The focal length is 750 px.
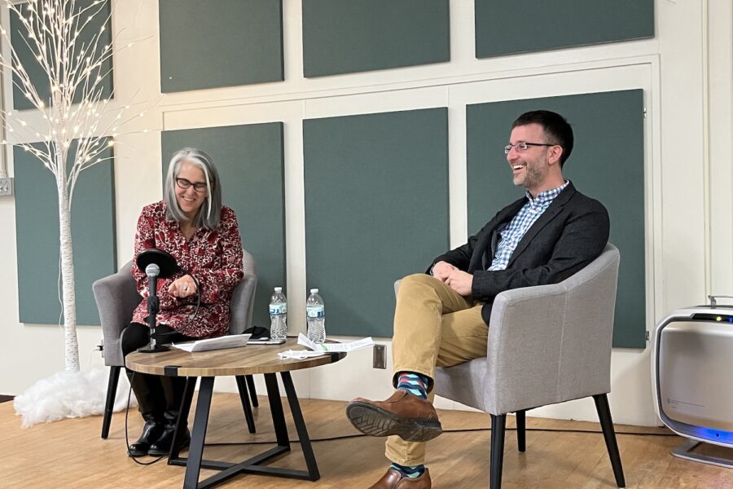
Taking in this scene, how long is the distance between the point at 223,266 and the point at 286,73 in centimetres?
135

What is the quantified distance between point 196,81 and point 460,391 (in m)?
2.74

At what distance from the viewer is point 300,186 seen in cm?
427

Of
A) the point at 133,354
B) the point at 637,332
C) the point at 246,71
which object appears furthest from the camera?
the point at 246,71

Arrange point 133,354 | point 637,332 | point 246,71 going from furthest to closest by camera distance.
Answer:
point 246,71, point 637,332, point 133,354

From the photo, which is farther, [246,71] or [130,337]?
[246,71]

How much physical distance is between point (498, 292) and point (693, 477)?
102 cm

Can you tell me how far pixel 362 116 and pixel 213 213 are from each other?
1.05m

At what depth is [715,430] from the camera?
9.59 feet

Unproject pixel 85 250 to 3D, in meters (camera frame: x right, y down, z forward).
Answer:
(-1.77, 0.04, 4.74)

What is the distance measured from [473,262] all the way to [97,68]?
2.95 metres

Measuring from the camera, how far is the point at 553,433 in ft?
11.3

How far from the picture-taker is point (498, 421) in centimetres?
241

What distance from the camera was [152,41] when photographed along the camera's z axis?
4637 mm

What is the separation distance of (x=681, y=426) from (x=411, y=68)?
2183 millimetres

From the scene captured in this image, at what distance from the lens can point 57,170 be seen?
424 cm

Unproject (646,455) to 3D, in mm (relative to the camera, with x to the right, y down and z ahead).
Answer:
(1140, 861, 3055)

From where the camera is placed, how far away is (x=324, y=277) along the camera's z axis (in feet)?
13.7

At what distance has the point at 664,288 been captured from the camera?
3.48 meters

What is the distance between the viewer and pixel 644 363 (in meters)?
3.55

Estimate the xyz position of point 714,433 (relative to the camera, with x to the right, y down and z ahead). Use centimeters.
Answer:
(136, 74, 293)

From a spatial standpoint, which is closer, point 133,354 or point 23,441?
point 133,354

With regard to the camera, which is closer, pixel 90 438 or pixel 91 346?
pixel 90 438
